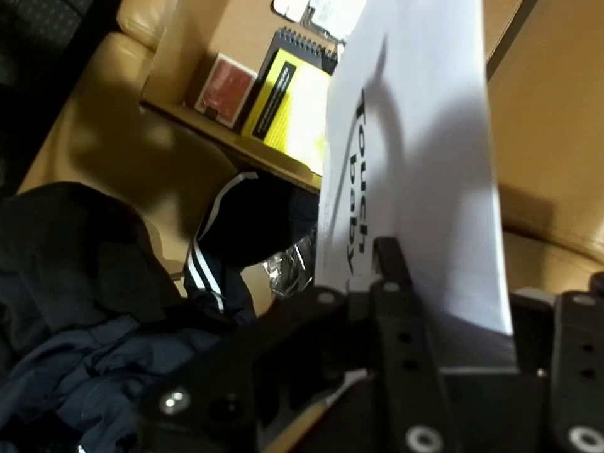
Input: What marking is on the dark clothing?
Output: It has white stripes.
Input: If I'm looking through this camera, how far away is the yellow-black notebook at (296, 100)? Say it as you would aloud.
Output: Seventy centimetres.
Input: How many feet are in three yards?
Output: Nine feet
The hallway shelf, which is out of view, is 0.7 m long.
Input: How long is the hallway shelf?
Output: The hallway shelf is 0.7 m long.
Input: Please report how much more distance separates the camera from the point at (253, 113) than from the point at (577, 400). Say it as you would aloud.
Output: Sixty-three centimetres.
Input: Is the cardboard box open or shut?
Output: Open
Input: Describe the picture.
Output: A black gripper is near a white sheet with black lettering, above a tan leather-like surface with dark clothing and an open cardboard box holding a few small items.
